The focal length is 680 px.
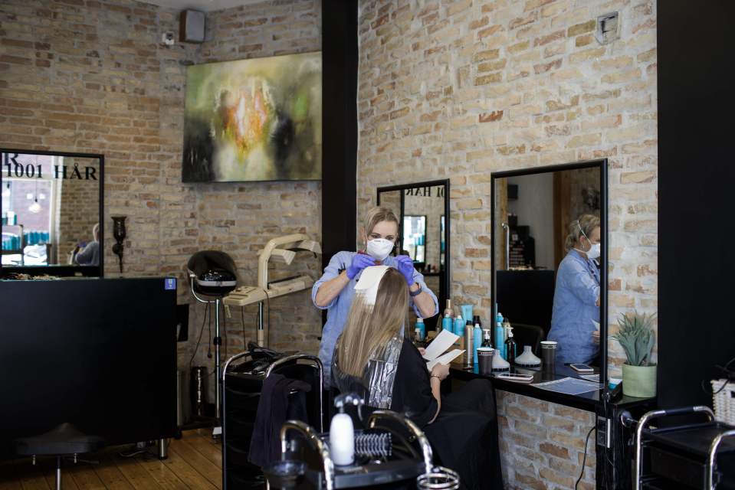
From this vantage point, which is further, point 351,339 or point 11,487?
point 11,487

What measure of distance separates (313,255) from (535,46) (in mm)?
2541

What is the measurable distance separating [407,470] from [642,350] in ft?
4.71

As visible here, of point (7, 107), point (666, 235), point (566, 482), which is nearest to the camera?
point (666, 235)

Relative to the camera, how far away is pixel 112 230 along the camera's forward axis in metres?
5.73

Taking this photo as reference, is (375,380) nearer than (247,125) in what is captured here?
Yes

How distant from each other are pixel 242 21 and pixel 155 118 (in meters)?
1.12

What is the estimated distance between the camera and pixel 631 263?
316 centimetres

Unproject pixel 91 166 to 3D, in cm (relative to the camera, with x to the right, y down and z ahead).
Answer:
(-229, -65, 566)

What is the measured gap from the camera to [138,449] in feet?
15.8

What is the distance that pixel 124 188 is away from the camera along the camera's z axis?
19.0 ft

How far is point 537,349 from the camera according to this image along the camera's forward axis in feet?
12.0

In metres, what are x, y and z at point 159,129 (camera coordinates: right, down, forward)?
(-1.80, -1.00, 5.91)

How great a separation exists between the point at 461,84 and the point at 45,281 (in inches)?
111

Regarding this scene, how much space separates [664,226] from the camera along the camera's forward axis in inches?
112

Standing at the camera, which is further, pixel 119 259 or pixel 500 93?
pixel 119 259

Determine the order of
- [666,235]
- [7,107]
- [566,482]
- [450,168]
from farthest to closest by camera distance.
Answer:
1. [7,107]
2. [450,168]
3. [566,482]
4. [666,235]

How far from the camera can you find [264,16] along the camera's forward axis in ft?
18.9

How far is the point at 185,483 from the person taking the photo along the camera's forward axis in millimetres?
4195

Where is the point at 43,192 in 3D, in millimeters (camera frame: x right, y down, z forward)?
(-2598, -421, 5477)

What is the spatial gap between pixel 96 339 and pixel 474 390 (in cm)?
245

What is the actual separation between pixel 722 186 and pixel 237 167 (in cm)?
394

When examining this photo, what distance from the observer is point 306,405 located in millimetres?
3449
